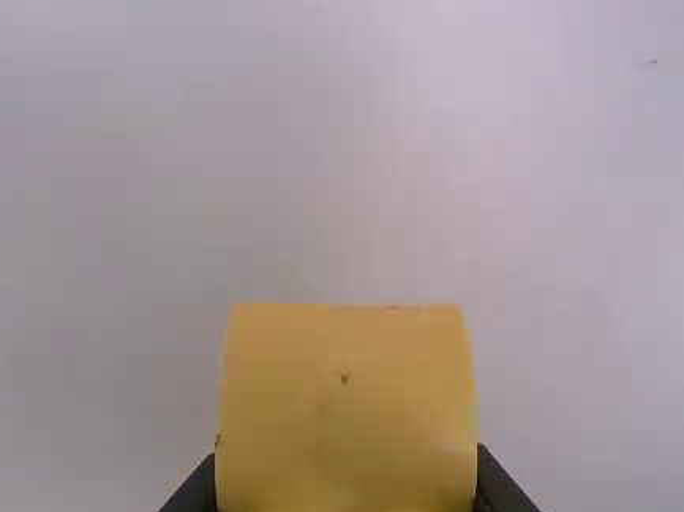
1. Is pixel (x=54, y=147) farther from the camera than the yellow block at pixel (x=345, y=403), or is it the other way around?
pixel (x=54, y=147)
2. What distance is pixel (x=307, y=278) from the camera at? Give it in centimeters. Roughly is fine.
17
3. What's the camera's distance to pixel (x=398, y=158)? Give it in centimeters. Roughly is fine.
16
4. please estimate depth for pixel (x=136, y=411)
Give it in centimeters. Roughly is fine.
18
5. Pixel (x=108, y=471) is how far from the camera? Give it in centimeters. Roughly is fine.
18
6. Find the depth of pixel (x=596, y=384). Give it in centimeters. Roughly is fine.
18
